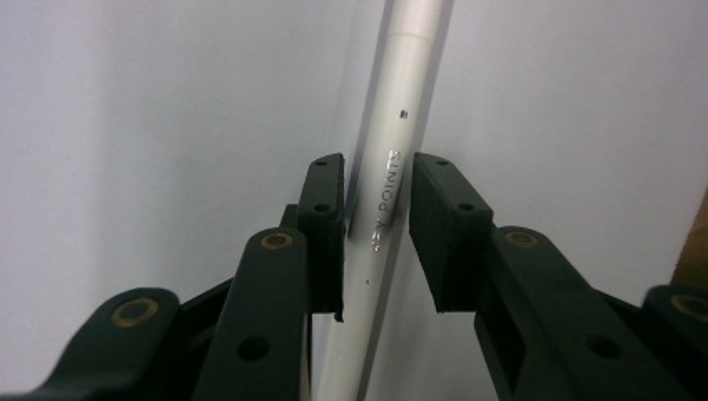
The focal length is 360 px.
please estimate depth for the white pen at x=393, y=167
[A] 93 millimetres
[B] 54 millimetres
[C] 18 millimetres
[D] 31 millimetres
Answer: A
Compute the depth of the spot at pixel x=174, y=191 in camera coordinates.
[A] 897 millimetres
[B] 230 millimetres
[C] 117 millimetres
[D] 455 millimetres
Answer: C
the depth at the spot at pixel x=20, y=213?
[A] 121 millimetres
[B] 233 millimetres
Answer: A
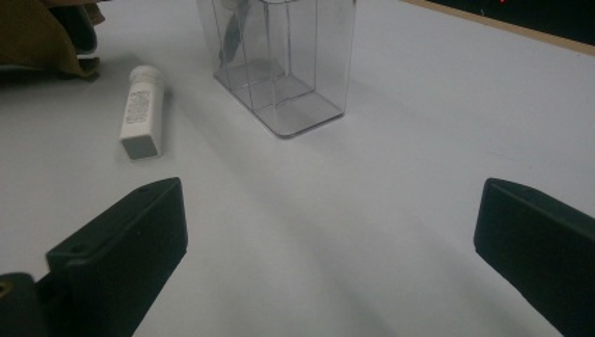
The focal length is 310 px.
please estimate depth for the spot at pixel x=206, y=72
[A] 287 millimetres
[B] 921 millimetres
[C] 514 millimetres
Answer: A
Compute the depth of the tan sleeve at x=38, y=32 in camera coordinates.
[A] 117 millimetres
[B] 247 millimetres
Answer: B
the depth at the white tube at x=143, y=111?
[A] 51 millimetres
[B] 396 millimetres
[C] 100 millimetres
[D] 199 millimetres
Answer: D
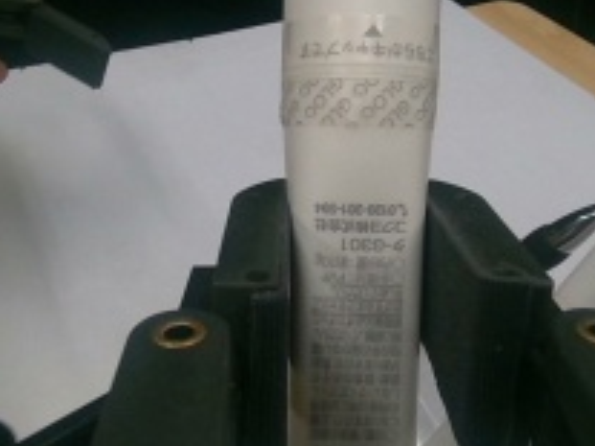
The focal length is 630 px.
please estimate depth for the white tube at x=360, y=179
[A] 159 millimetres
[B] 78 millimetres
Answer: B
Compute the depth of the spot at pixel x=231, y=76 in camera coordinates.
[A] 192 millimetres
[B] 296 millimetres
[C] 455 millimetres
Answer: C
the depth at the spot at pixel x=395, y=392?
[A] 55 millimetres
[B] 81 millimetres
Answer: B
